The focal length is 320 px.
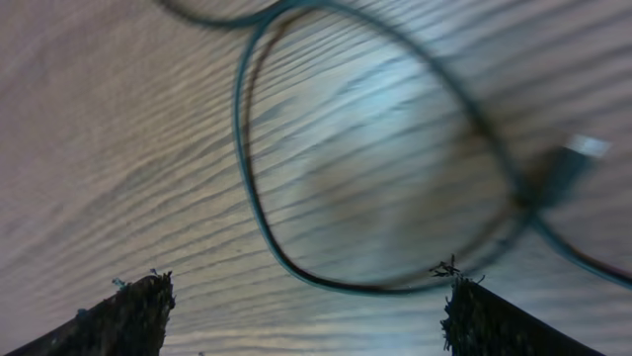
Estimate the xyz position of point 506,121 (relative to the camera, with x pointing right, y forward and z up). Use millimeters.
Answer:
(80, 132, 23)

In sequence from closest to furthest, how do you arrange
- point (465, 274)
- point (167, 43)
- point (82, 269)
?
point (465, 274) → point (167, 43) → point (82, 269)

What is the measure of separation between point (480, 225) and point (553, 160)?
1.54 inches

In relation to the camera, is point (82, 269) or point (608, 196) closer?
point (608, 196)

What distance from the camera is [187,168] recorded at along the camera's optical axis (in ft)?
0.637

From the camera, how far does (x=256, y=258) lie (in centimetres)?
19.0

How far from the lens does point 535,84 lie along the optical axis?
126 millimetres

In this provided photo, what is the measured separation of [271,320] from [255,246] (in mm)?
48

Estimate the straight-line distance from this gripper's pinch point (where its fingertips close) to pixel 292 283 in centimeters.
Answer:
9.4

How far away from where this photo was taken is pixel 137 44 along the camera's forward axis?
0.188m

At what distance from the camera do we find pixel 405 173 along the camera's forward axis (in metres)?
0.150

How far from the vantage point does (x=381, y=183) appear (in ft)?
0.509

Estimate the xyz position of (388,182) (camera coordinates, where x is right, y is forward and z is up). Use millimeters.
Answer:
(36, 154, -3)

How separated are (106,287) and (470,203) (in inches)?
10.33

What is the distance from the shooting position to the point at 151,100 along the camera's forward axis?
19.3 centimetres

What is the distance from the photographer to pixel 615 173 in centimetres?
12.3

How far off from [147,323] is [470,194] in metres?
0.131

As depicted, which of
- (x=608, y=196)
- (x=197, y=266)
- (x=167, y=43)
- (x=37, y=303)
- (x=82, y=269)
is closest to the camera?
(x=608, y=196)

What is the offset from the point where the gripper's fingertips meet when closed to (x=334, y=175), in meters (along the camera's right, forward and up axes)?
(0.011, 0.068, 0.035)

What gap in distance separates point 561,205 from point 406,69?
0.086 metres

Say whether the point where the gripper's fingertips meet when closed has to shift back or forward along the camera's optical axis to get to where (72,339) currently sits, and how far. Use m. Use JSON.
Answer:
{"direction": "back", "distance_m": 0.037}

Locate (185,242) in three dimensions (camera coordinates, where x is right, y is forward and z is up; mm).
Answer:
(-83, 207, -43)

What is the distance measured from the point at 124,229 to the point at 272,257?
4.56 inches

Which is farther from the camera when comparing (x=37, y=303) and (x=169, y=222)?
(x=37, y=303)

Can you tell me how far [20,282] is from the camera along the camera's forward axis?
28.5 centimetres

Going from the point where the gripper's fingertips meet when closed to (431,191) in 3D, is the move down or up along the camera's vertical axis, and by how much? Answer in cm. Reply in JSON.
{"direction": "up", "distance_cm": 2.8}

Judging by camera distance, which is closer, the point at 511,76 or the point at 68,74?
the point at 511,76
